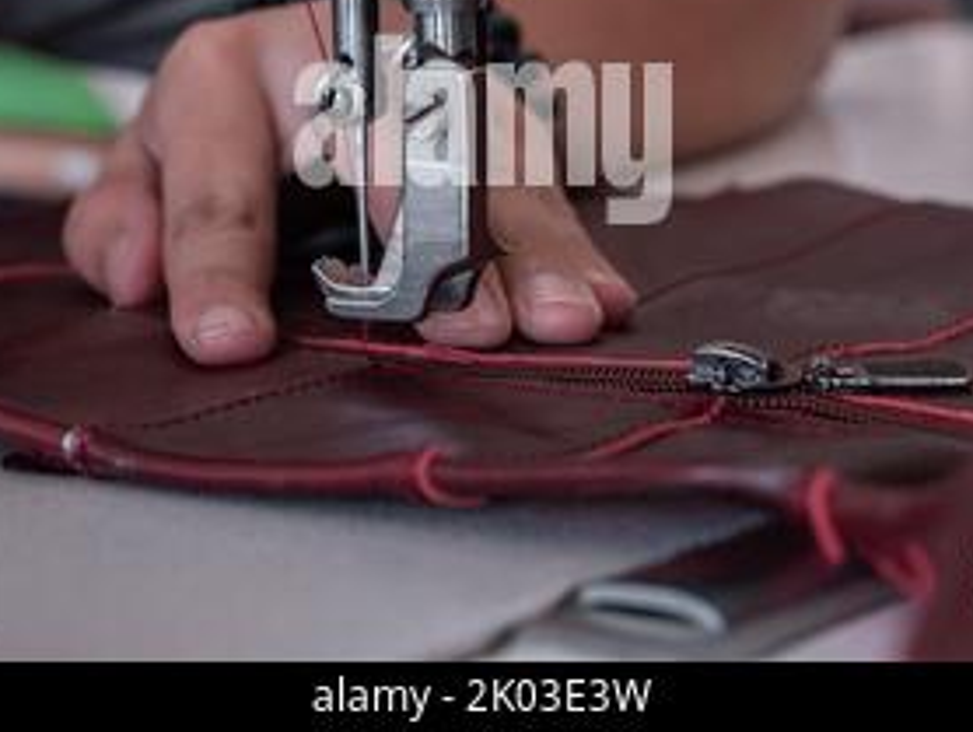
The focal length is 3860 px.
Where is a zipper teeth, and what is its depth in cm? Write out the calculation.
Position in the image: (691, 390)
Edges: (390, 362), (964, 425)
Size in the image = √((964 - 390)² + (425 - 362)²) = 577 px
Actual size ≈ 8.8 cm
Distance = focal length · actual size / size in the image = 3860 · 8.8 / 577 = 58.9 cm
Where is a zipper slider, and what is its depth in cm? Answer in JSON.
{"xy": [817, 373], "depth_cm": 59.3}
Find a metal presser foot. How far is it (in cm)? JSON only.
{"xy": [425, 148], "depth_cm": 59.9}
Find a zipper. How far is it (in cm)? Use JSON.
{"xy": [729, 383], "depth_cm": 59.0}
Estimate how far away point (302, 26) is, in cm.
69.6
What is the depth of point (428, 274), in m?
0.606
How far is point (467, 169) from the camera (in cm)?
59.6
